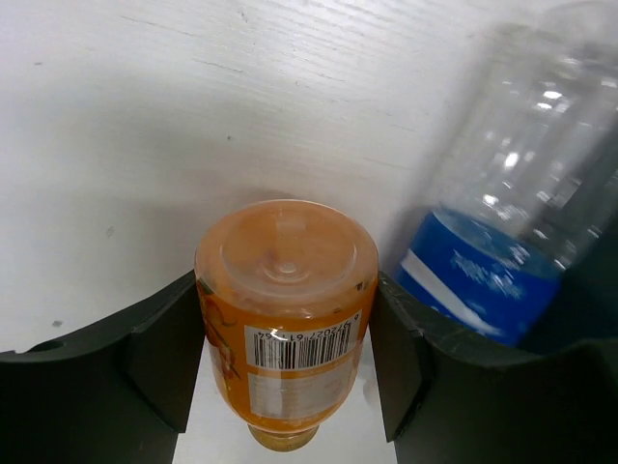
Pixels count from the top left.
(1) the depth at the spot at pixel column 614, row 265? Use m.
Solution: 0.168 m.
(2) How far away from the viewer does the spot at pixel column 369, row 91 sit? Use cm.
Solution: 17.1 cm.
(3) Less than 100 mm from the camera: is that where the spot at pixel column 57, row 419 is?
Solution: Yep.
